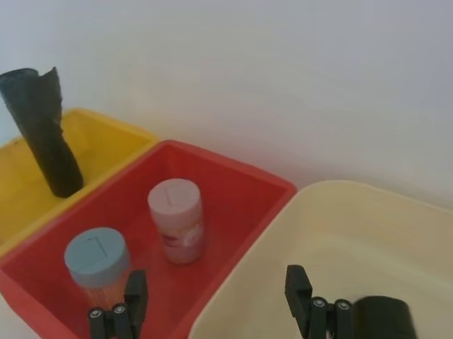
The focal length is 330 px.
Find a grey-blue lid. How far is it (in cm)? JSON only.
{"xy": [96, 257], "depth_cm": 26.8}
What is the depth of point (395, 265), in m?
0.328
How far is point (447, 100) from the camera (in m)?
0.263
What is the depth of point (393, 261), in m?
0.329
